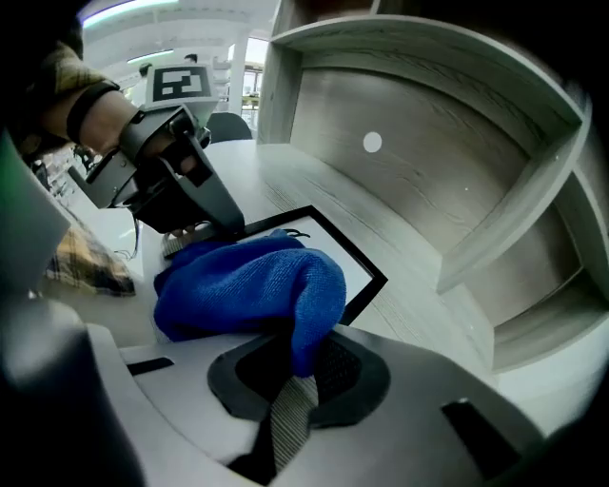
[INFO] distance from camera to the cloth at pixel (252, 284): 9.0 centimeters.
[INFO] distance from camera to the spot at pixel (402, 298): 16.8 centimeters.
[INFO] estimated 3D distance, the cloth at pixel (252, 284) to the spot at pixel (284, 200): 18.2 centimeters.
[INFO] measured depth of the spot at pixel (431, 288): 18.9 centimeters.
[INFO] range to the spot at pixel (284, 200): 23.9 centimeters.
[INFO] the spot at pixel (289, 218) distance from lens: 19.9 centimeters.
